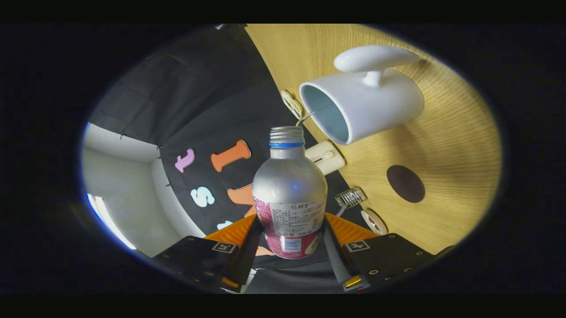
camera range to the white cup @ [363, 103]: 6.5 cm
camera depth of pixel [232, 98]: 70.1 cm
the bottle @ [289, 194] depth: 9.3 cm
pixel [245, 227] distance to camera: 10.7 cm
measured depth of pixel [204, 171]: 79.0 cm
larger camera distance pixel [355, 132] or pixel [263, 175]: pixel [263, 175]
depth reading for pixel [362, 100]: 6.5 cm
pixel [225, 189] depth (from camera): 79.0 cm
